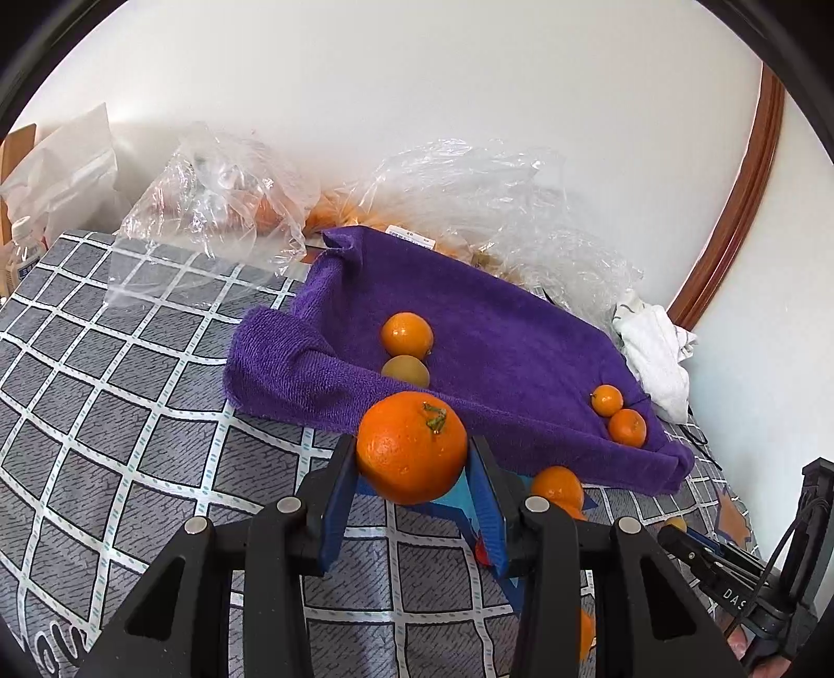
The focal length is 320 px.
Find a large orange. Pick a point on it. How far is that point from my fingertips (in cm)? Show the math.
Where the fingertips would meet: pixel (411, 445), depth ≈ 13.1 cm
Large orange: pixel (411, 447), depth ≈ 9.6 cm
Forward = object depth − fingertip depth = 9.6 − 13.1 = -3.5 cm
Right of the fingertips ≈ 0.0 cm
Down from the fingertips ≈ -0.9 cm
Total distance = √(forward² + right² + down²) = √((-3.5)² + 0.0² + (-0.9)²) = 3.6 cm
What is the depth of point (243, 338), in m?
0.134
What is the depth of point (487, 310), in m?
0.330
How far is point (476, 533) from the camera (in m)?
0.147
